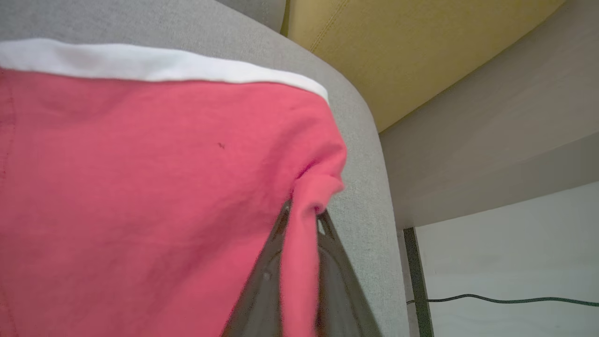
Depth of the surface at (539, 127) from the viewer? About 32.1 cm
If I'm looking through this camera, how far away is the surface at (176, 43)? About 20.3 cm
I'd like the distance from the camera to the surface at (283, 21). About 43.2 cm
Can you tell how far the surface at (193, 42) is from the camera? About 21.5 cm
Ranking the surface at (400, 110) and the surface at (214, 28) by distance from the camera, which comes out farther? The surface at (400, 110)
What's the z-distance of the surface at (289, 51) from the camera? About 29.5 cm
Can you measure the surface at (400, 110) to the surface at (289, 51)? About 30.5 cm
